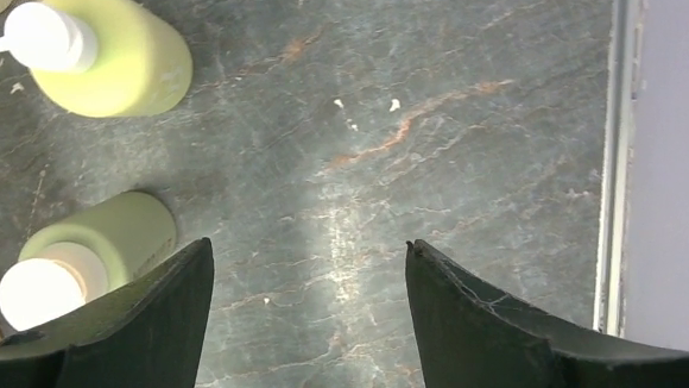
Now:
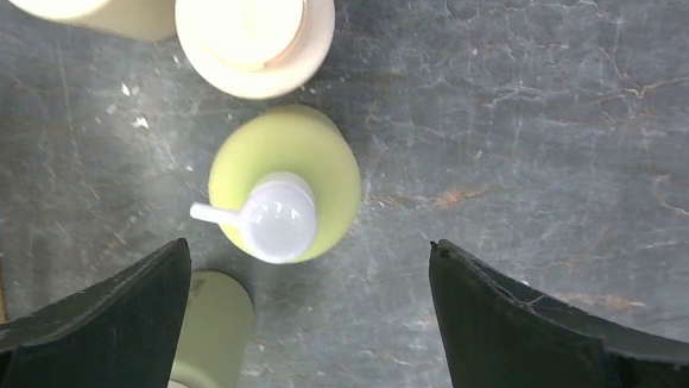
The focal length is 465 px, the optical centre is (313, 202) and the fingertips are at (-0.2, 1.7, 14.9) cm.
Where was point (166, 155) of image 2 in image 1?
[48, 107]
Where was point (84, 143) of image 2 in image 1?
out of view
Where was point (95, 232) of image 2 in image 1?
[17, 197]
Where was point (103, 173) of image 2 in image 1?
[4, 142]
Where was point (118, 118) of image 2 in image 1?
out of view
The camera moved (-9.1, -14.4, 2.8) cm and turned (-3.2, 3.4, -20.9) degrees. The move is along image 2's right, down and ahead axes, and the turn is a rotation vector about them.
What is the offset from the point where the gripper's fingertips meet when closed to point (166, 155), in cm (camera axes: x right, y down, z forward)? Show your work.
Same point in image 1: (48, 107)
Lens distortion: small
With the camera's turn undone = (48, 107) rotated by (3.2, -3.4, 20.9) degrees = (65, -22)
Disparity in y = -22 - 155 = -177 px
Pixels from centre = -22 - 202 = -224 px
Depth = (focal length * move down - pixels from centre * move ahead) / disparity = (465 * (-14.4) - (-224) * 2.8) / (-177) = (-6696 - (-627.2)) / (-177) = -6068.8 / (-177) = 34.3 cm
Right of the camera = (x - centre x) * depth / focal length = (166 - 313) * 34.3 / 465 = -10.8 cm
Down from the camera = (y - centre y) * depth / focal length = (155 - 202) * 34.3 / 465 = -3.5 cm
From the fingertips = (right, down, depth) - fingertips = (-10.8, -3.5, 34.3) - (-0.2, 1.7, 14.9) = (-10.6, -5.2, 19.4) cm
If I closed now, would that point be between the fingertips? no
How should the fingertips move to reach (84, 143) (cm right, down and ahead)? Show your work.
Same point in image 1: out of view, so can't triangulate
Depth ~ 33.5 cm
Right of the camera = (x - centre x) * depth / focal length = (84 - 313) * 33.5 / 465 = -16.5 cm
Down from the camera = (y - centre y) * depth / focal length = (143 - 202) * 33.5 / 465 = -4.3 cm
From the fingertips = (right, down, depth) - fingertips = (-16.5, -4.3, 33.5) - (-0.2, 1.7, 14.9) = (-16.3, -6.0, 18.6) cm
If I closed now, would that point be between the fingertips? no
